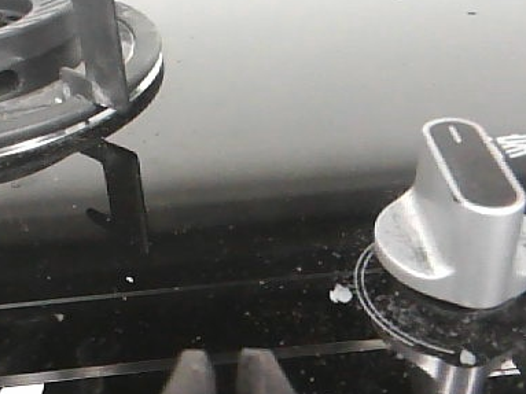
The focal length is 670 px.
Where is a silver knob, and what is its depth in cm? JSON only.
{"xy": [456, 238], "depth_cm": 15.6}
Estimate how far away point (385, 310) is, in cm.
17.4
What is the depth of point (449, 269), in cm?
16.1
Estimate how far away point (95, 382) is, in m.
0.162
